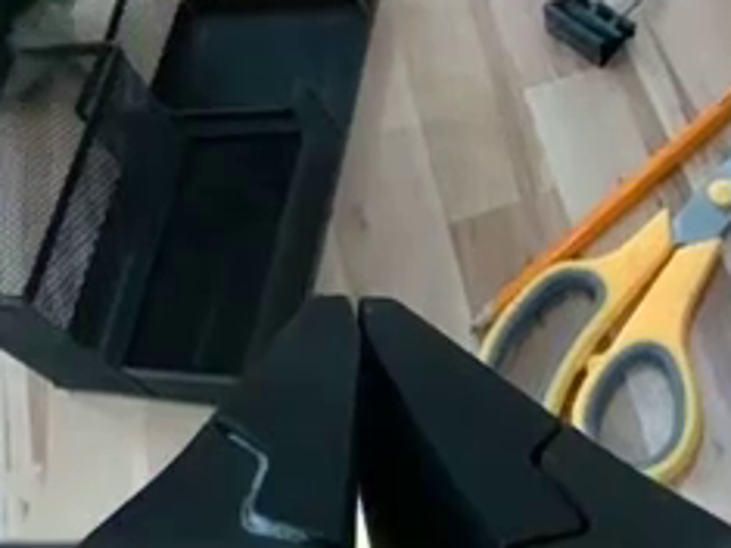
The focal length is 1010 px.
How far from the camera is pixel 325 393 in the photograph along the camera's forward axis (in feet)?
0.266

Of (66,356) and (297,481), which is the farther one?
(66,356)

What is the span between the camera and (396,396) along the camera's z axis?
0.276ft

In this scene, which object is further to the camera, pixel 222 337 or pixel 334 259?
pixel 334 259

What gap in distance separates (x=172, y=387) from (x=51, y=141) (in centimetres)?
10.2

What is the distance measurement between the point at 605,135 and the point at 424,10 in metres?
0.108

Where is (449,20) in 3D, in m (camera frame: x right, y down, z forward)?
(0.036, -0.111, 0.437)

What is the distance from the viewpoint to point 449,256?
386mm

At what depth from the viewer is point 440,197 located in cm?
39.9

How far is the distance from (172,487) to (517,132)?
349 mm

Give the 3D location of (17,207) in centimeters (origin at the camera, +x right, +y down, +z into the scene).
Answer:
(-12.2, -2.3, 34.3)

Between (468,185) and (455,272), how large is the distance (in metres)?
0.038

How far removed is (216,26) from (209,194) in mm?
122

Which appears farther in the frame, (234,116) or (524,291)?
(234,116)

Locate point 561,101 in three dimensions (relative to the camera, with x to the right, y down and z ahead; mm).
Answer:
(76, -69, 401)

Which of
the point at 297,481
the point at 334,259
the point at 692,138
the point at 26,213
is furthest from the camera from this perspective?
the point at 334,259

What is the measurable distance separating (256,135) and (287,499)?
34.3cm

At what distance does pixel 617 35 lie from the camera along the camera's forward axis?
1.294 feet

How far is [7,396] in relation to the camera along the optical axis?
0.422 metres

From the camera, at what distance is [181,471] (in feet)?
0.222

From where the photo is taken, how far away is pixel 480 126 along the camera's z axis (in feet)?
1.336

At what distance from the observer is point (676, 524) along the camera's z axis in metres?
0.064

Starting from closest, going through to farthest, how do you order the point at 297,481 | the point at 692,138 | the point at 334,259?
the point at 297,481
the point at 692,138
the point at 334,259
